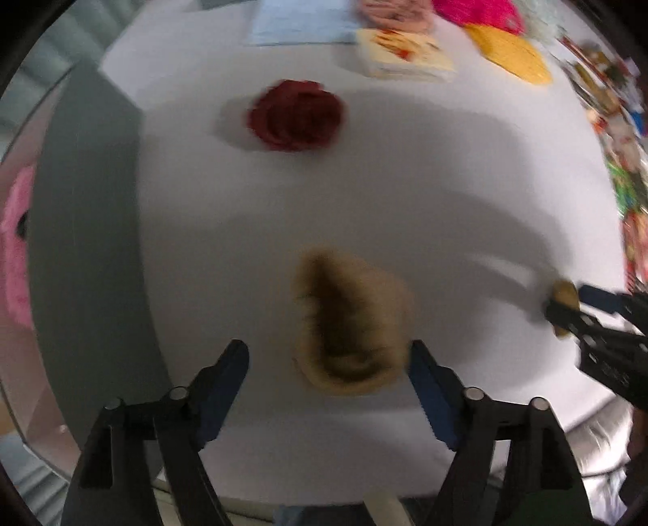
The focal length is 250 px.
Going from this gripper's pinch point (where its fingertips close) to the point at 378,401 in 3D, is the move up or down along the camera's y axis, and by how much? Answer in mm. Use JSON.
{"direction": "down", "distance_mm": 55}

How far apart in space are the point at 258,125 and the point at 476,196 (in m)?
0.162

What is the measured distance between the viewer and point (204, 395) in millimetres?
68

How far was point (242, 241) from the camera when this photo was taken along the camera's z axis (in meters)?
0.156

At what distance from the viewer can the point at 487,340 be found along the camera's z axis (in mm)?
160

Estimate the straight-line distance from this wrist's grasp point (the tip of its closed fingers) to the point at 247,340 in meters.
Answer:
0.059

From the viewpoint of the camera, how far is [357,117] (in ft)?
0.517

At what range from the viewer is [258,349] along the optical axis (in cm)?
15.7

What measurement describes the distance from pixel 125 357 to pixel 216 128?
17.5 centimetres

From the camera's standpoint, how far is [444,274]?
159 millimetres

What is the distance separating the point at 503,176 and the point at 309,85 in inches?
6.64

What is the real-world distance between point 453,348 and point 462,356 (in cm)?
1.2

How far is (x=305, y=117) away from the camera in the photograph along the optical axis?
131 mm

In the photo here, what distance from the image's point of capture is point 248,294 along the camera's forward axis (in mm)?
156

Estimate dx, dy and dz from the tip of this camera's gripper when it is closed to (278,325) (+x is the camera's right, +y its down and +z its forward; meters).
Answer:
(-0.031, -0.003, 0.027)

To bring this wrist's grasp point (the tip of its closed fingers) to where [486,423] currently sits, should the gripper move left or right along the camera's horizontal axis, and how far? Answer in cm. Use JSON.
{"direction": "right", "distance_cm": 4.8}

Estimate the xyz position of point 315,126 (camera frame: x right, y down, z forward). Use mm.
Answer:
(-7, -95, 137)

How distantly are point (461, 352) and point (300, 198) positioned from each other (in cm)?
15.9

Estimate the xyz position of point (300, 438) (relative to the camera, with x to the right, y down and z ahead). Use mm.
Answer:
(-20, 122, 158)

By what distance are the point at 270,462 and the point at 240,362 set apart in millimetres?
129

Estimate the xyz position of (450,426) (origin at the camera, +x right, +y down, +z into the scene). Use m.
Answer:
(0.039, 0.048, 0.062)

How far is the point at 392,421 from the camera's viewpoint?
0.522ft

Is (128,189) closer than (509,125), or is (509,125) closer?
(128,189)
